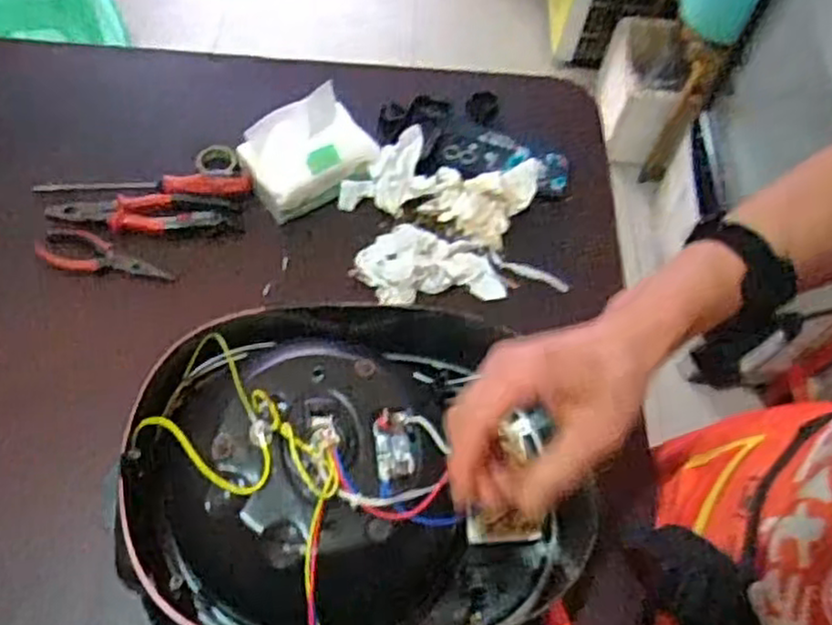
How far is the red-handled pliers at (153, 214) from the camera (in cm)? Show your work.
Edges: (45, 214), (238, 214)
True size parallel to the image plane: about 21.7 cm
Size in pixels = 238 - 45 = 193 px
Focal length: about 700 px
Distance from the camera = focal length * true size / size in pixels = 700 * 21.7 / 193 = 78.7 cm
